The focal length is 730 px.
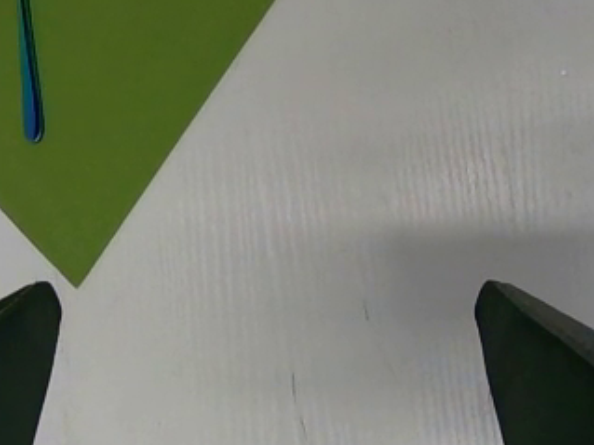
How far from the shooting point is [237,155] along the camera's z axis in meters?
0.323

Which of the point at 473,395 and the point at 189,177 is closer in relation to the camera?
the point at 473,395

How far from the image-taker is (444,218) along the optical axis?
29.2cm

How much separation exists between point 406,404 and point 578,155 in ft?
0.391

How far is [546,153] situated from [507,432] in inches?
6.44

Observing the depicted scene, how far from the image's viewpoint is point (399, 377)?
30.0 cm

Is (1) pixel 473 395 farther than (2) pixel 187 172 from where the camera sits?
No

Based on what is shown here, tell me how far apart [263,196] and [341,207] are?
0.036 meters

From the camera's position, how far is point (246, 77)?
32.0 cm

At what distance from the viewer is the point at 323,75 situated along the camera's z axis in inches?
12.10

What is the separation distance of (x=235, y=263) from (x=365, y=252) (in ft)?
0.197

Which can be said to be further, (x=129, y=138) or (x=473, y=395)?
(x=129, y=138)

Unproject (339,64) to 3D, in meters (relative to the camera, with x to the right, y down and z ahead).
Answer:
(0.018, -0.066, 0.305)

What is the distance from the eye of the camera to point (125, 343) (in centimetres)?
34.7

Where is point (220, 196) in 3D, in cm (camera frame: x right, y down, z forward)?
(-3.5, -1.2, 32.6)

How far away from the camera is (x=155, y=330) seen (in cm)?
34.1

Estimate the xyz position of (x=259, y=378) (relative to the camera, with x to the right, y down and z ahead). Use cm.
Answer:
(-1.7, 6.9, 32.2)

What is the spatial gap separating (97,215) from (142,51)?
0.081m

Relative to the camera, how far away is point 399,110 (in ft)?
0.973

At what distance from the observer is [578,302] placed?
0.275 meters

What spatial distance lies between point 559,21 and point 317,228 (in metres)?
0.124
